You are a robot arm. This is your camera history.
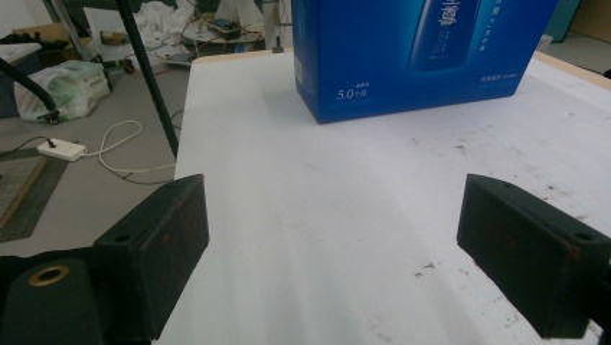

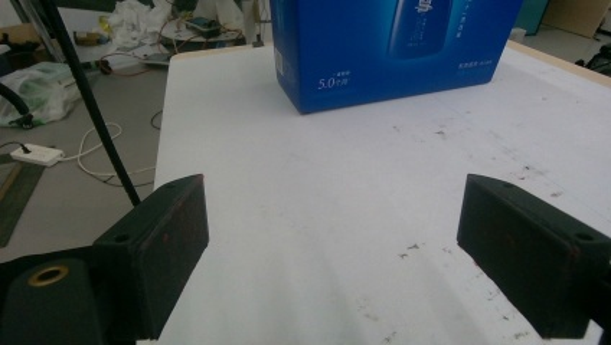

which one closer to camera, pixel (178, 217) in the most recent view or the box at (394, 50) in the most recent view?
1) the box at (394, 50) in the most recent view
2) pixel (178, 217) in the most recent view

2)

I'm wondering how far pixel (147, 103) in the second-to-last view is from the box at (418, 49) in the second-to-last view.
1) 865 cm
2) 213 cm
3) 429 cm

2)

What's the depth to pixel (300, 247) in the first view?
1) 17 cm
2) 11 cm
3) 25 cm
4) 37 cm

3)

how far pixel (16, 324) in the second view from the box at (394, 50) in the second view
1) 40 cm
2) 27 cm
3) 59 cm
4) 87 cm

1)

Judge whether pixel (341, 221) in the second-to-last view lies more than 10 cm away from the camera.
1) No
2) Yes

2)

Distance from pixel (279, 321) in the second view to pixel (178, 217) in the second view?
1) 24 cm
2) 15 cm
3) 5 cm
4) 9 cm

2)

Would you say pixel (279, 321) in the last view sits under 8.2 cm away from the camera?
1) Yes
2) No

2)

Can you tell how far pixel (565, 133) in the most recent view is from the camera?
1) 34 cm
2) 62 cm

1)

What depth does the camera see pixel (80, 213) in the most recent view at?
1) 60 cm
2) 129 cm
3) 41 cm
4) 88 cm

2)

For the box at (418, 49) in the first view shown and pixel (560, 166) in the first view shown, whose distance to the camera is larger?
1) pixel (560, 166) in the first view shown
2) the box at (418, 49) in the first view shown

2)

